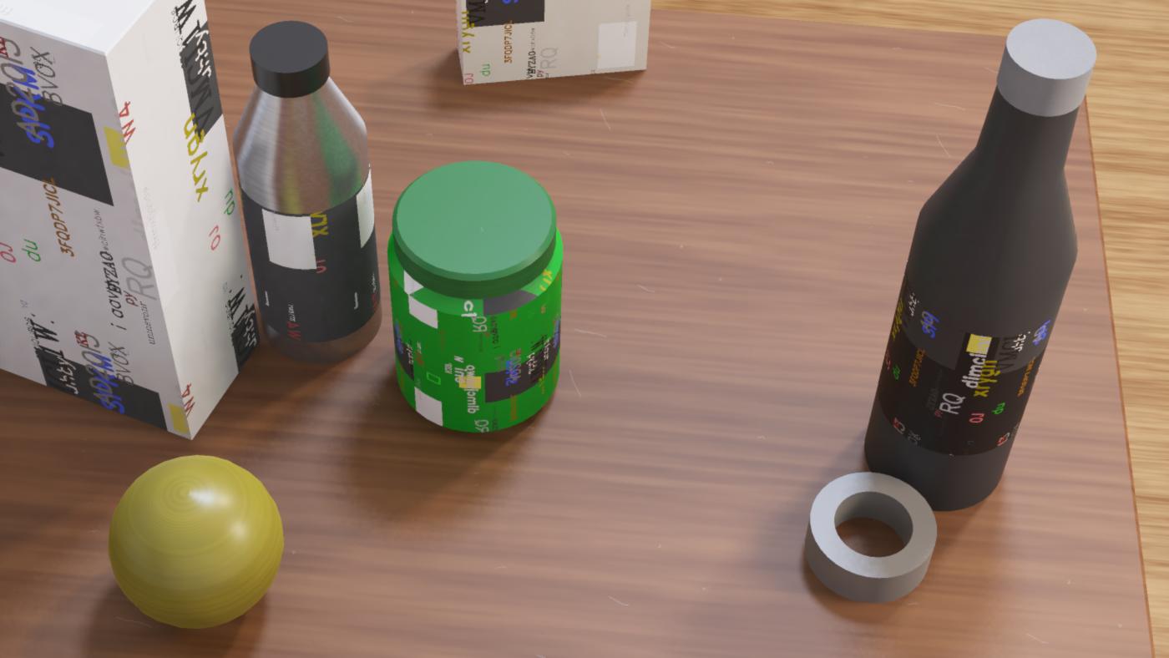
[request] Estimate the real-world distance between the bottle at pixel x=306, y=200 and the surface at x=1168, y=117. (Unit: inches) A rough figure will do.
[reply] 63 inches or so.
[request] Distance of the bottle at pixel x=306, y=200 from the lens in inches? A rough figure will do.
[reply] 30 inches.
[request] How far is the jar at pixel x=476, y=295 from me, looking through this camera in inches? A rough figure will do.
[reply] 29 inches from the camera.
[request] What's farther from the viewpoint: the surface at x=330, y=2 or the surface at x=1168, y=117?
[reply] The surface at x=1168, y=117 is further away.
[request] Give the depth of the surface at x=402, y=339 relative to the camera. (Unit: inches) A rough figure will do.
[reply] Roughly 31 inches.
[request] Distance from camera: which is greater, the surface at x=894, y=609 or the surface at x=52, y=68?
[reply] The surface at x=894, y=609 is the more distant one.
[request] Does the surface at x=670, y=416 appear deeper in the image than the surface at x=1167, y=637?
[reply] No
[request] How far is the surface at x=402, y=339 away from the surface at x=52, y=68 in inches? A rough figure will do.
[reply] 8 inches
